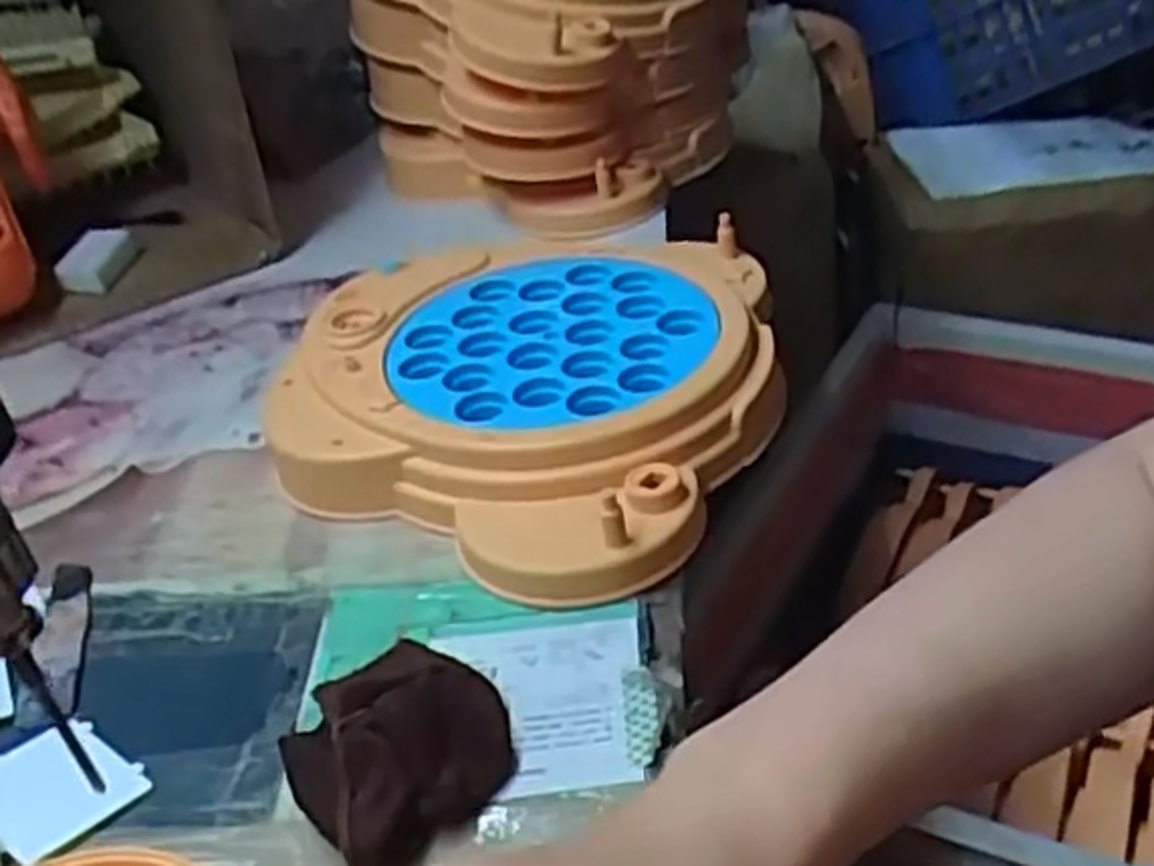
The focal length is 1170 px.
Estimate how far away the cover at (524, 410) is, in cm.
58.4
